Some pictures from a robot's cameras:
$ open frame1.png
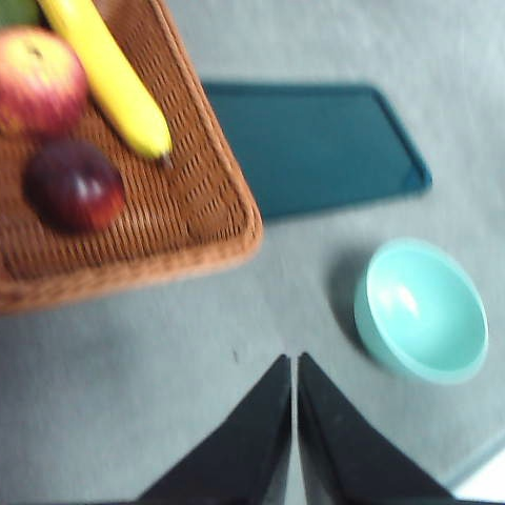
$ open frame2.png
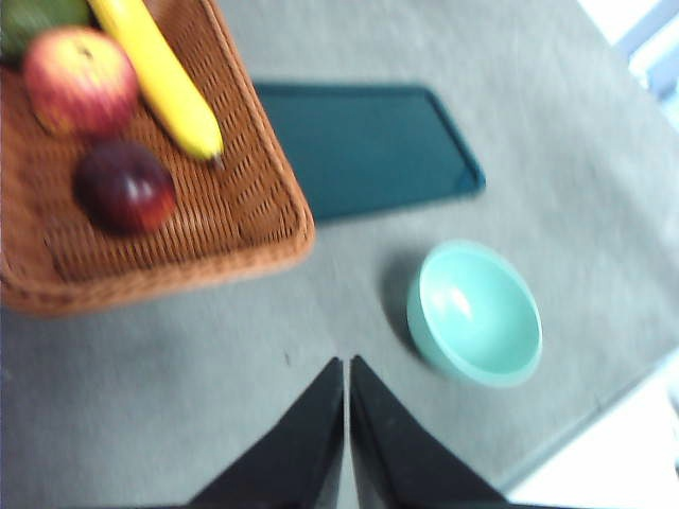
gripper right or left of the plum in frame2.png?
right
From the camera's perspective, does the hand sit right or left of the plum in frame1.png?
right
